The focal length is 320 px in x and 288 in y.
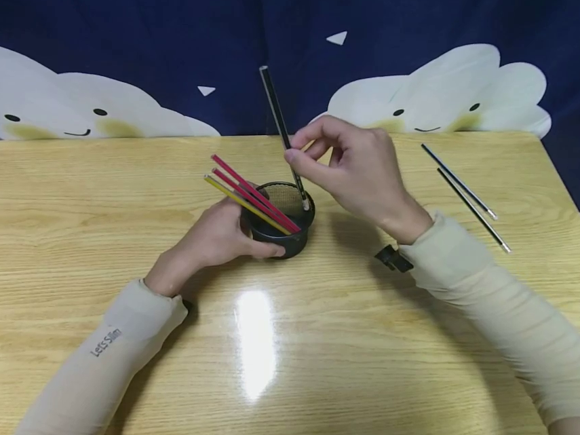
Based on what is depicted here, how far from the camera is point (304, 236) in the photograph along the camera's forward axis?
47.8cm

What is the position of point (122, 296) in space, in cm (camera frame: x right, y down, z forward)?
(-17.5, 9.1, 34.1)

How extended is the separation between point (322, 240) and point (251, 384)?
0.761 feet

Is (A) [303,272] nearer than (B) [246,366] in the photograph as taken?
No

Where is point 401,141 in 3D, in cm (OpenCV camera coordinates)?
(20.1, -15.2, 58.2)

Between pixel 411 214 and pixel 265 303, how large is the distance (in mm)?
245

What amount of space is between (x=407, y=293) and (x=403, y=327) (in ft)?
0.17

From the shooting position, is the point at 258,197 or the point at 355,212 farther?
the point at 258,197

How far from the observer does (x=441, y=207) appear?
513mm

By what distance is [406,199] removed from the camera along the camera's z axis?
0.30m

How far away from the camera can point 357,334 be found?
42.6 cm

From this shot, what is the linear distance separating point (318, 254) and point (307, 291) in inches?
2.52

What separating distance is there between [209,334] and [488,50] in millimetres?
553

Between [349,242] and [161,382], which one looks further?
[349,242]

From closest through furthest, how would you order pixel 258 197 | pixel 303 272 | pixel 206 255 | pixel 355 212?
1. pixel 355 212
2. pixel 206 255
3. pixel 258 197
4. pixel 303 272

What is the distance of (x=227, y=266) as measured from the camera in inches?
18.47

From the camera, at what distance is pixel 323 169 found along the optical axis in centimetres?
29.4

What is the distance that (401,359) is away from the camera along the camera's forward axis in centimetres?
41.2

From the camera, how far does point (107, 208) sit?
1.671 feet

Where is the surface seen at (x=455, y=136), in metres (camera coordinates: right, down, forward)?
(0.303, -0.164, 0.592)

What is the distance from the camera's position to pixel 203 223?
39.3cm

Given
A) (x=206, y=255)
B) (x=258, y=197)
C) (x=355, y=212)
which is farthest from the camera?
(x=258, y=197)

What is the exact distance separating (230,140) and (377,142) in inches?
14.34
